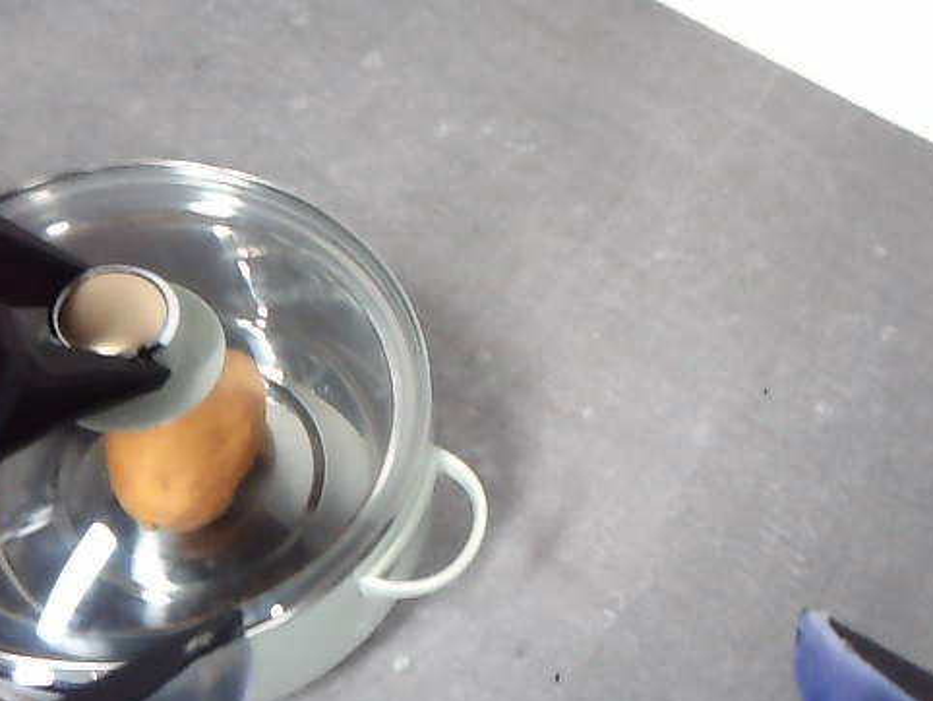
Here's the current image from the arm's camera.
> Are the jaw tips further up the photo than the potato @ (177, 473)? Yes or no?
No
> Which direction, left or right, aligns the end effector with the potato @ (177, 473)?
Left
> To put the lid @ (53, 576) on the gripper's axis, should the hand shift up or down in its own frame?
Down
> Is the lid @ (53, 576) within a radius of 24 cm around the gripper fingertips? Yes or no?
No
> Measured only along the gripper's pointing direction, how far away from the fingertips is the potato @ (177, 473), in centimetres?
25.2 cm
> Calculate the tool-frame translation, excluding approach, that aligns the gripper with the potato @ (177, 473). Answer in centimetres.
Left by 15.7 cm, down by 7.6 cm
